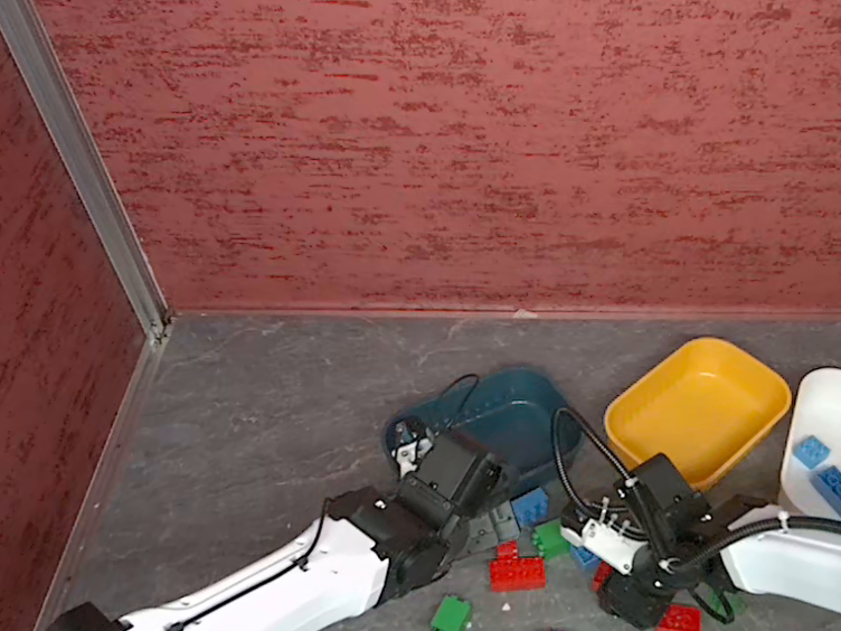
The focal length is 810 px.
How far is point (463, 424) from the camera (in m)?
1.112
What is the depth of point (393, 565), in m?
0.597
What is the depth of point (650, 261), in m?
1.188
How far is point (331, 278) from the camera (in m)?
1.224
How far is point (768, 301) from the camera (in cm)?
125.0
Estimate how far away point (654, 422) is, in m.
1.120
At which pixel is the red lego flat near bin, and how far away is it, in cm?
(511, 571), 95.5 cm
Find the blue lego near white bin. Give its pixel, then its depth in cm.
(830, 482), 102.9 cm
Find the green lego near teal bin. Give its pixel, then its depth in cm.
(547, 542), 97.4 cm
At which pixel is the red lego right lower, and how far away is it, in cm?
(683, 623), 91.7 cm
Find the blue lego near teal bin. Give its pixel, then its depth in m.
(531, 508), 1.003 m
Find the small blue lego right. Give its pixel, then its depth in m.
(810, 450), 1.062 m
